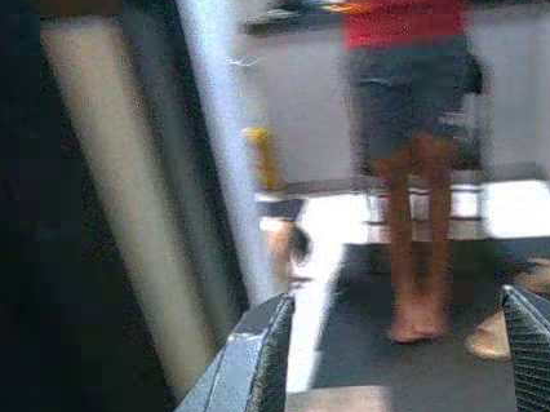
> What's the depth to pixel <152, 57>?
~1010 mm.
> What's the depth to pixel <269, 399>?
~84 mm.
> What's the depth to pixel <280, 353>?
~95 mm.
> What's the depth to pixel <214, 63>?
~1135 mm.
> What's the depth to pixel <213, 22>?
~1151 mm.
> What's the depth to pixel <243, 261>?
~1182 mm.
